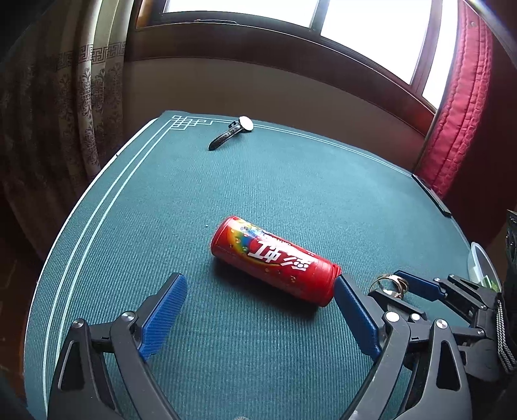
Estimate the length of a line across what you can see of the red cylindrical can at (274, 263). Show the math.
True size ~ 3.1 cm
Edge pixels: (266, 281), (285, 240)
Size in the image = sqrt((285 - 266)**2 + (281 - 240)**2) = 45 px
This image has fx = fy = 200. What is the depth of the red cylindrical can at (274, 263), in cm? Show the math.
Distance = focal length * true size / size in the image = 200 * 3.1 / 45 = 13.8 cm
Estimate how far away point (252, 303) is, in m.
0.128
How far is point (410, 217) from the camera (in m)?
0.262
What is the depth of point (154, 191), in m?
0.181
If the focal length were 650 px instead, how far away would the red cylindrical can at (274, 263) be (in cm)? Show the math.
Distance = focal length * true size / size in the image = 650 * 3.1 / 45 = 44.8 cm
